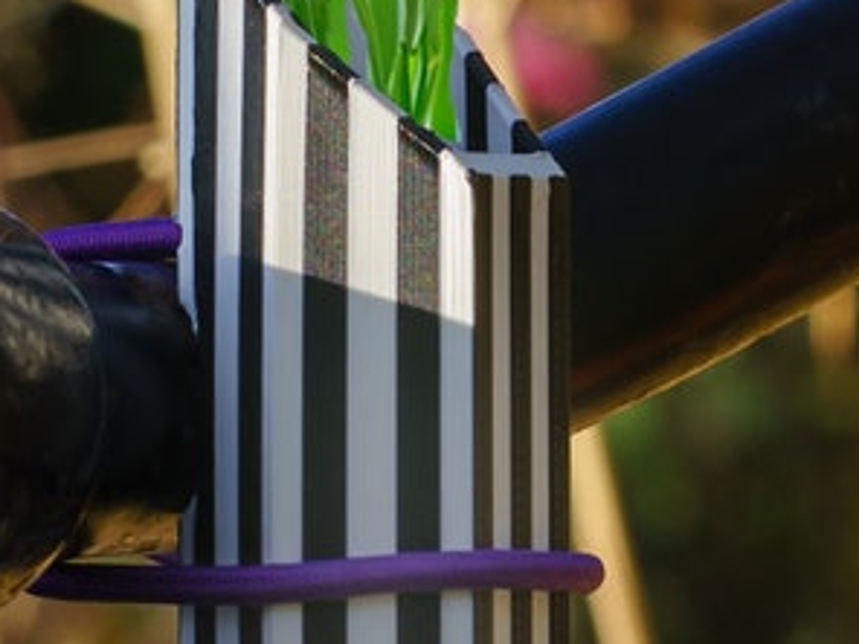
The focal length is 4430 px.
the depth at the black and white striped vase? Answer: 0.344 m
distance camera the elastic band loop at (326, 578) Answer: 0.342 m
